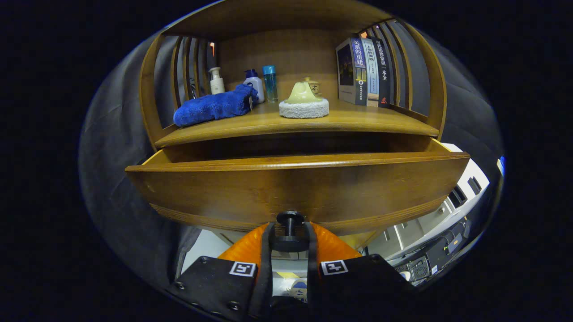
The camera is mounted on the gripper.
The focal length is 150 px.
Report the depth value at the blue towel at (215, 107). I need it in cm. 22.9 cm.
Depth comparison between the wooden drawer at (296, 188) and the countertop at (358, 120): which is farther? That's the countertop.
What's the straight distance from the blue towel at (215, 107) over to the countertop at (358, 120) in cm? 24.9 cm
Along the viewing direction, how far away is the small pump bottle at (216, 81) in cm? About 34.8 cm.
